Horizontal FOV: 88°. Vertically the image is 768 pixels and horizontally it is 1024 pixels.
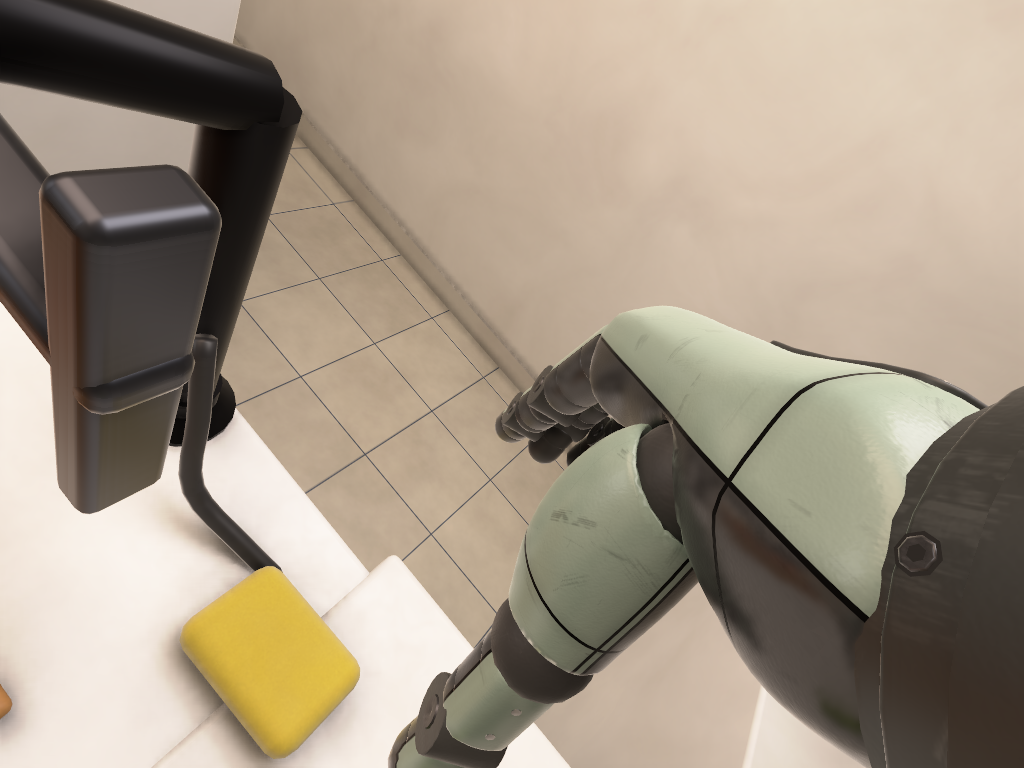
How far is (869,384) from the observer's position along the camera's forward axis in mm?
67

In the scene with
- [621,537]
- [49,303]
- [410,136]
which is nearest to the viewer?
[621,537]

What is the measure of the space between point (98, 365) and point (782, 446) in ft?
0.748

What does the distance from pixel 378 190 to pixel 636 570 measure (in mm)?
2214

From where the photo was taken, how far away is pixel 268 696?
0.368m

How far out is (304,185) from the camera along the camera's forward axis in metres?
2.044

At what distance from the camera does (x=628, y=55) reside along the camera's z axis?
4.674 feet

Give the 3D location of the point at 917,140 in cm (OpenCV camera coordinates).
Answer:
(89.9, -54.0, 117.9)

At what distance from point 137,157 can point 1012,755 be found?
1372mm

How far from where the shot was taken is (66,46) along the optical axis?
0.188 metres

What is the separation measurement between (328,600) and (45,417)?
0.882ft

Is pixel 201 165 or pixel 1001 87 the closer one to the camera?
pixel 201 165

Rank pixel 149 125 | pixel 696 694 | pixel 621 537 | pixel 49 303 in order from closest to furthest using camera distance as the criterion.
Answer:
1. pixel 621 537
2. pixel 49 303
3. pixel 696 694
4. pixel 149 125

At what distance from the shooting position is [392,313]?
1.925 m

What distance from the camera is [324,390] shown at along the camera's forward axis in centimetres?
159.4

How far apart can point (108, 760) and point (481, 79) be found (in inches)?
70.98

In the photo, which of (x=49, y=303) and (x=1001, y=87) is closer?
(x=49, y=303)

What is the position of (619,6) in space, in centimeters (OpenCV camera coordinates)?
(28.1, -98.8, 139.2)

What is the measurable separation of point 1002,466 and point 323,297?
189.5 cm

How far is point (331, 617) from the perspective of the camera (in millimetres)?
452

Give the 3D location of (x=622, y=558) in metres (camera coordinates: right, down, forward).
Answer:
(0.018, 0.028, 0.086)

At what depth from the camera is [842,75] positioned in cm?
120.5

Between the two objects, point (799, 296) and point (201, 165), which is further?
point (799, 296)
